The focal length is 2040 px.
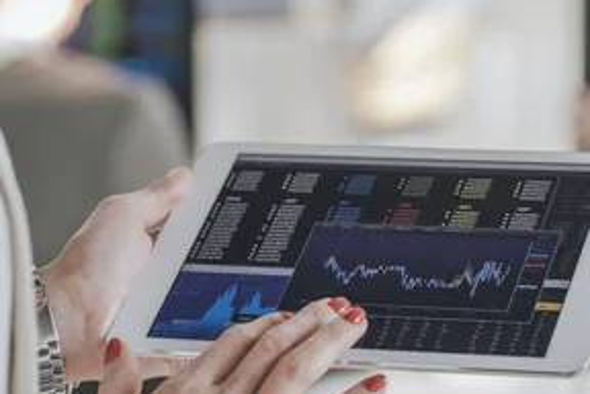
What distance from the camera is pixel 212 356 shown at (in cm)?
86

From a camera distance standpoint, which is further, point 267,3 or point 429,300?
point 267,3

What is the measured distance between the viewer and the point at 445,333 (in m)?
0.88

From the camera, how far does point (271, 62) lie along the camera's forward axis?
19.7 ft

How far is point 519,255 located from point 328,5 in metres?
5.93

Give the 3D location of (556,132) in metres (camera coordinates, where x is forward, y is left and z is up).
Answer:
(5.53, -0.71, 0.18)

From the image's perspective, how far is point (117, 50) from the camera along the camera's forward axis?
2624 mm

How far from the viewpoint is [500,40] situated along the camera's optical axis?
7105 millimetres

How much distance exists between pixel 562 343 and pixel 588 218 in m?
0.07

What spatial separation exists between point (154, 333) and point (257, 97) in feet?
16.3

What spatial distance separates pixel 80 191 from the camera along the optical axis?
1.91 m

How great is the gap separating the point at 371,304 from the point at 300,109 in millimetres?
4798

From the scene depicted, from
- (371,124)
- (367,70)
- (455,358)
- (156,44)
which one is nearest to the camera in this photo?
(455,358)

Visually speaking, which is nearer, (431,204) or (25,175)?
(431,204)

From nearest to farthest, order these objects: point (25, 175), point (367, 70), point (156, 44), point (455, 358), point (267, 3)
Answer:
point (455, 358) → point (25, 175) → point (156, 44) → point (367, 70) → point (267, 3)

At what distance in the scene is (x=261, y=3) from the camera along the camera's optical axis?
668 centimetres

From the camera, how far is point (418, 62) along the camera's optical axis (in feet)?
17.3

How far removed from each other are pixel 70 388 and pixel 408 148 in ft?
0.70

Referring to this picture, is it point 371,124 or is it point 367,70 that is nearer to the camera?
point 371,124

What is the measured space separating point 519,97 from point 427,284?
248 inches

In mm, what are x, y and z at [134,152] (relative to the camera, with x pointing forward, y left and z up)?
(2125, 166, 46)

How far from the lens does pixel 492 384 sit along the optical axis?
4478 mm

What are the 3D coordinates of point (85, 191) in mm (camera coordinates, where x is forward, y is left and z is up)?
(1906, 194, 5)
